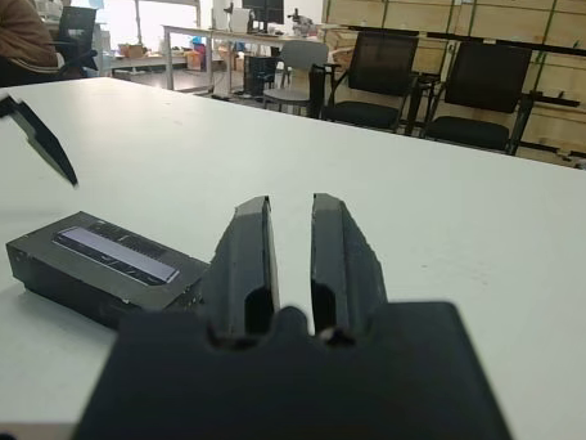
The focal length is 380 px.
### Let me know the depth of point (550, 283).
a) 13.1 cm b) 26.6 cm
b)

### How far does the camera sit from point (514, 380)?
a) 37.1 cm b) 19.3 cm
b)

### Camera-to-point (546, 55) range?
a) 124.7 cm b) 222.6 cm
b)

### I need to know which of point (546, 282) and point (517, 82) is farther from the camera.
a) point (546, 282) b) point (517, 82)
b)

